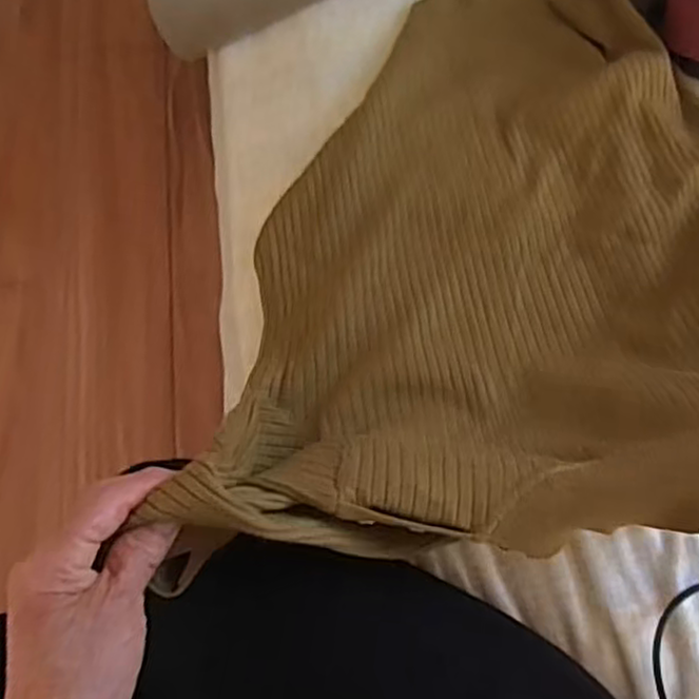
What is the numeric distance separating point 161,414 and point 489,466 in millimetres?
768

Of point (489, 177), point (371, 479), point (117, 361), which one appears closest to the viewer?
point (371, 479)

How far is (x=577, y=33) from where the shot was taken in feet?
1.968

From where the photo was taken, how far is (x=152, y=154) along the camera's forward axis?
4.012 ft

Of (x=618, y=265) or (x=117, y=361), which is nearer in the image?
(x=618, y=265)

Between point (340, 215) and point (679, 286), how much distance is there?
0.268 metres

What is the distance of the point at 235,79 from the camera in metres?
0.654

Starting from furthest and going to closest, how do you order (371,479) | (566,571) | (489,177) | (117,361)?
1. (117,361)
2. (489,177)
3. (566,571)
4. (371,479)

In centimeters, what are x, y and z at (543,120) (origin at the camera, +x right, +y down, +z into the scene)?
(16.7, -19.7, 57.9)

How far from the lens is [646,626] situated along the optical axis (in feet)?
1.626

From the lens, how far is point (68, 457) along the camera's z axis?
112.0 centimetres

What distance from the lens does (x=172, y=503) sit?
39.9 cm

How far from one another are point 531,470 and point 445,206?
23.2 centimetres

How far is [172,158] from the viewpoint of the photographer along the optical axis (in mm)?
1213

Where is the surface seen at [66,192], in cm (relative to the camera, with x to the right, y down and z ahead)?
(-45.0, -26.3, 122.1)

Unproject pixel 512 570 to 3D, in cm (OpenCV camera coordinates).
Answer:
(12.1, 15.7, 52.6)

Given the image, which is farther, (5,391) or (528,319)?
(5,391)

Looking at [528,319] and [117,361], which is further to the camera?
[117,361]

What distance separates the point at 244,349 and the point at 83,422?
2.030 feet

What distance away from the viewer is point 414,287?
55.7 centimetres

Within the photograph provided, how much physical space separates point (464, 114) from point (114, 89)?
0.866 metres

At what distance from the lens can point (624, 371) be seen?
1.610 feet

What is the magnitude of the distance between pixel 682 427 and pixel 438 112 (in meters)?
0.324
